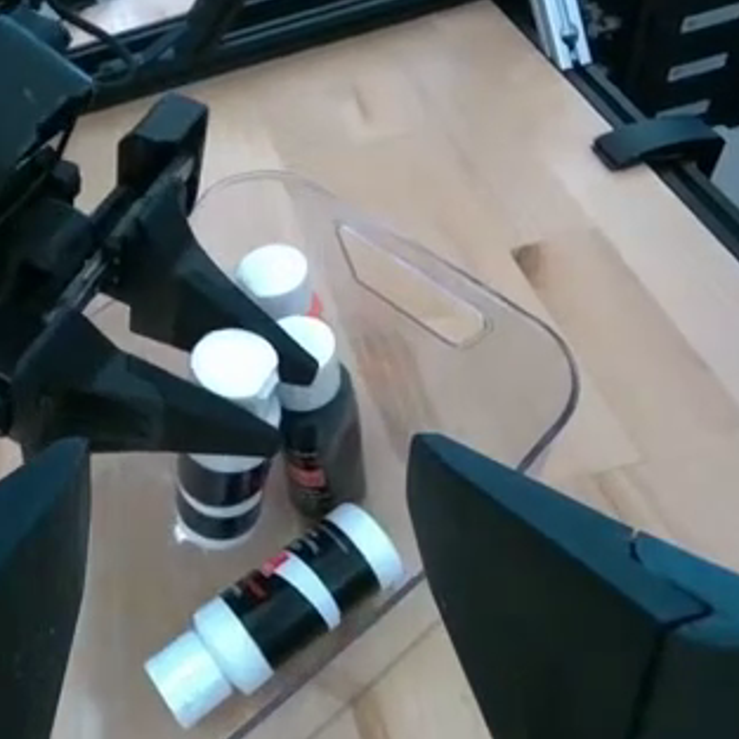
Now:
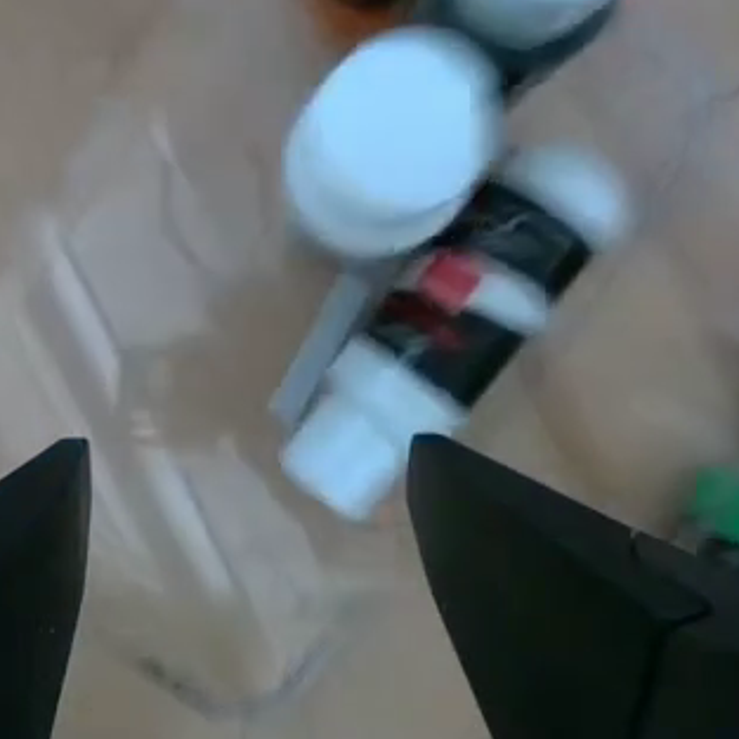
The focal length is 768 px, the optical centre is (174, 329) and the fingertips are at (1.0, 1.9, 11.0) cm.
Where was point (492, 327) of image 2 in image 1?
[301, 598]
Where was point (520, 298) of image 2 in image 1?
[316, 591]
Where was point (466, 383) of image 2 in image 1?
[276, 643]
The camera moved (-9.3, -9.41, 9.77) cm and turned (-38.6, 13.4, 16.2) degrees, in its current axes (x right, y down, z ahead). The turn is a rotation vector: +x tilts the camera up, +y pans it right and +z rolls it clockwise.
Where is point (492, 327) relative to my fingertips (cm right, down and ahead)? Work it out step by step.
Match in image 1: (301, 598)
Lens distortion: small
With the camera's turn undone = (301, 598) rotated by (38.6, -13.4, -16.2) degrees = (110, 44)
Parallax in x = 110 - 492 = -382 px
Pixels from centre = 110 - 174 = -64 px
Depth = (focal length · move right - pixels from centre · move ahead) / parallax = (768 · (-9.3) - (-64) · 9.77) / (-382) = (-7142.4 - (-625.28)) / (-382) = -6517.12 / (-382) = 17.1 cm
Right of the camera = (x - centre x) · depth / focal length = (492 - 174) · 17.1 / 768 = 7.1 cm
Down from the camera = (y - centre y) · depth / focal length = (327 - 329) · 17.1 / 768 = 0.0 cm
Offset = (right, down, depth) - fingertips = (7.1, 0.0, 17.1) - (1.0, 1.9, 11.0) = (6.1, -1.9, 6.1) cm
Would closing now pinch that exact spot? no
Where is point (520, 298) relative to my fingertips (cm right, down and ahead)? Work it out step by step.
Match in image 1: (316, 591)
Lens distortion: small
With the camera's turn undone = (316, 591) rotated by (38.6, -13.4, -16.2) degrees = (122, 33)
Parallax in x = 122 - 520 = -398 px
Pixels from centre = 122 - 174 = -52 px
Depth = (focal length · move right - pixels from centre · move ahead) / parallax = (768 · (-9.3) - (-52) · 9.77) / (-398) = (-7142.4 - (-508.04)) / (-398) = -6634.36 / (-398) = 16.7 cm
Right of the camera = (x - centre x) · depth / focal length = (520 - 174) · 16.7 / 768 = 7.5 cm
Down from the camera = (y - centre y) · depth / focal length = (298 - 329) · 16.7 / 768 = -0.7 cm
Offset = (right, down, depth) - fingertips = (7.5, -0.7, 16.7) - (1.0, 1.9, 11.0) = (6.5, -2.6, 5.7) cm
Would closing now pinch that exact spot? no
